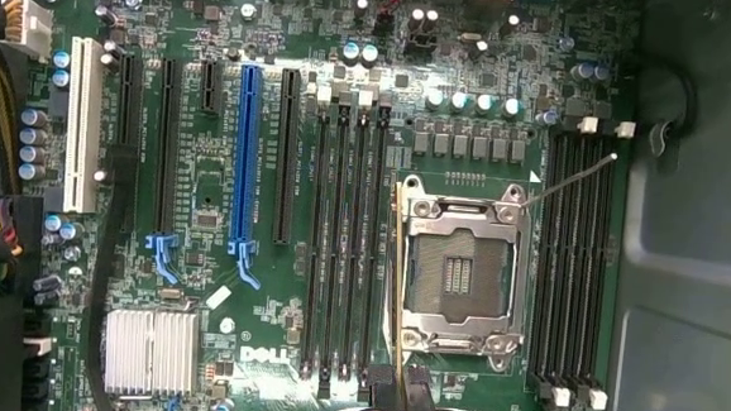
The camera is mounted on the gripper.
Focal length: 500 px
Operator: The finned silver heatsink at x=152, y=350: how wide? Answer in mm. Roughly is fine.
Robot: 46 mm.
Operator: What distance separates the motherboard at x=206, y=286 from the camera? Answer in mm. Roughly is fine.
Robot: 264 mm.
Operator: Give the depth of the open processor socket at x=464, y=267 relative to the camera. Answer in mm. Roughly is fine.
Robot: 268 mm.
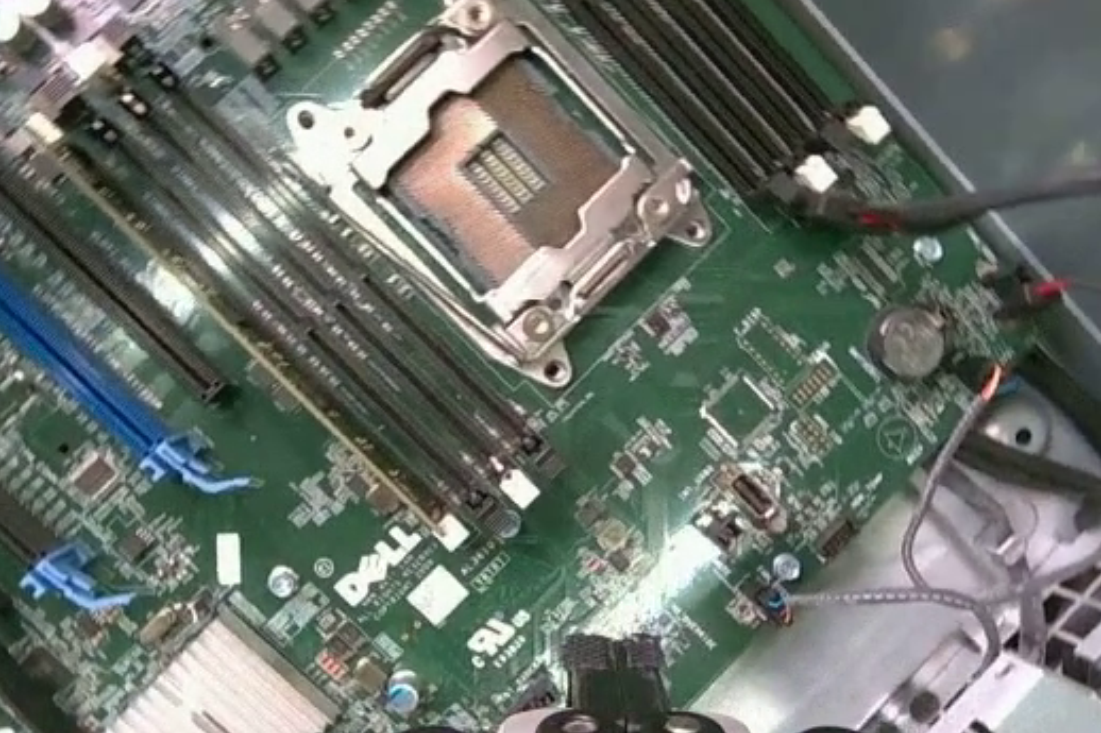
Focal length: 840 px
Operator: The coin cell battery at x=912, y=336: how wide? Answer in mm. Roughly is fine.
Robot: 23 mm.
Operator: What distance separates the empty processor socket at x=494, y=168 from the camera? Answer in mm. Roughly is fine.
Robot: 227 mm.
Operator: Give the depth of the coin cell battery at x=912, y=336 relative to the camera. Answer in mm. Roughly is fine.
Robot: 240 mm.
